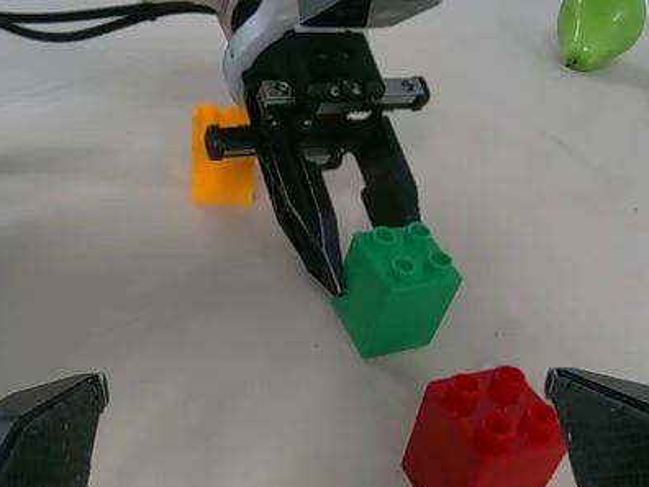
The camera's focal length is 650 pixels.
> What sign is the green pear's horizontal offset from centre if rightward counts as positive, positive or negative?
Positive.
> If this photo were cropped to just its right half, would most of the green pear survive the crop?
Yes.
> Under the rule 'ignore the red cube at [485, 446] unless it is the nearer of it and the green pear to the lens', is the red cube at [485, 446] ignored?
No.
> Does the green pear miss out on being the more distant of it and the red cube at [485, 446] from the lens?
No.
> Is the strip of image to the left of the red cube at [485, 446] wider than the strip to its right?
Yes.
